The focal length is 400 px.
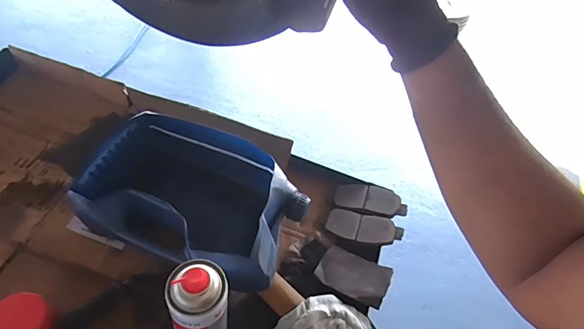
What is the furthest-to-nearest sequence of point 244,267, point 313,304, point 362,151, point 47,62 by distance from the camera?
point 362,151
point 47,62
point 313,304
point 244,267

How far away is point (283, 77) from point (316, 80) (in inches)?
7.07

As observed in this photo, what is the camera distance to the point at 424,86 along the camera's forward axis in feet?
1.061

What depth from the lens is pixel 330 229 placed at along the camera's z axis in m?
0.693

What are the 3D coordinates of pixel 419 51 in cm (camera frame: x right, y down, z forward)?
(10.1, -8.9, 31.3)

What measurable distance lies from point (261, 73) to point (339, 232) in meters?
1.523

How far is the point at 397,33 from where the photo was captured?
1.031ft

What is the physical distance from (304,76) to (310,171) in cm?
134.0

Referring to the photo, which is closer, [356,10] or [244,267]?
[356,10]

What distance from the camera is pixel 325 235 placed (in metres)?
0.682

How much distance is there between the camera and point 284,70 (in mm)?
2028

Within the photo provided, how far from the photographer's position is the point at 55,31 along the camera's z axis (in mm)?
2212

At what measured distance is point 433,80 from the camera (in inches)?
12.54

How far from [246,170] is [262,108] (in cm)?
143.3

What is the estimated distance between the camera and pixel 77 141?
732 millimetres

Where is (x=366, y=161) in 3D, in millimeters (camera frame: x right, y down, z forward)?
(338, -15, 1804)

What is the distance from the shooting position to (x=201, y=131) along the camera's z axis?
27.06 inches

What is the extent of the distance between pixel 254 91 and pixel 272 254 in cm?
163.4

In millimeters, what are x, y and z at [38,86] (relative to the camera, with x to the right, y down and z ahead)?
(-510, -157, 798)

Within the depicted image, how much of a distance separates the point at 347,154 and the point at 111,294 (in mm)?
1378

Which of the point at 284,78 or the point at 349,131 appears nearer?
the point at 349,131

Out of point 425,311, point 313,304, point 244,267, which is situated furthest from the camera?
point 425,311

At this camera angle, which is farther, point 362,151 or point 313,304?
point 362,151
